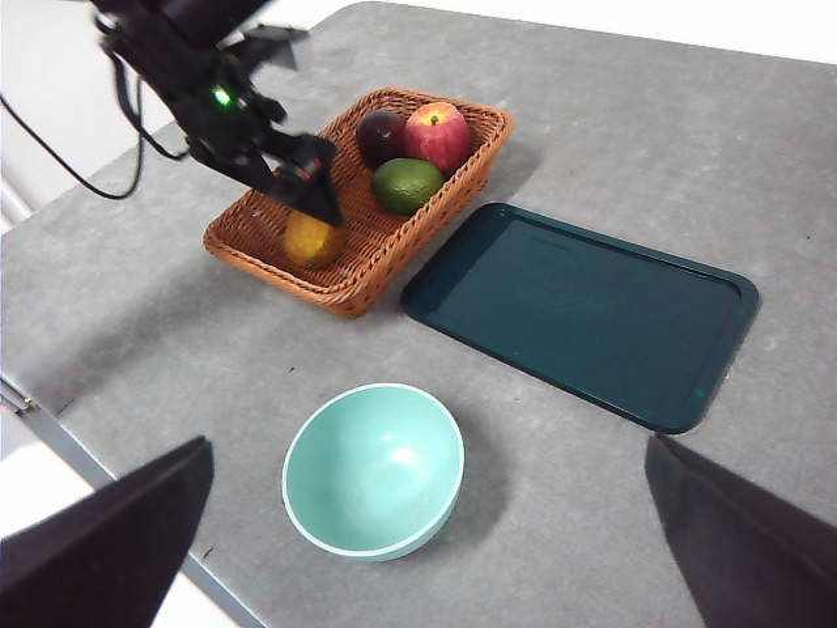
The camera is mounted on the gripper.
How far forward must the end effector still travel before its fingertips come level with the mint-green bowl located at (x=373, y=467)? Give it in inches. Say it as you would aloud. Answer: Ten inches.
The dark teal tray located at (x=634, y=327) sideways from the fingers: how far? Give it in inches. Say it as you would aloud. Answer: Right by six inches.
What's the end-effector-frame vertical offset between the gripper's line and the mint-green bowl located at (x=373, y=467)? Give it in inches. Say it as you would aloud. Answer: Down by eight inches.
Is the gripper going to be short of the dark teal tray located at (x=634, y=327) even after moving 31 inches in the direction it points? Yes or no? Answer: No.
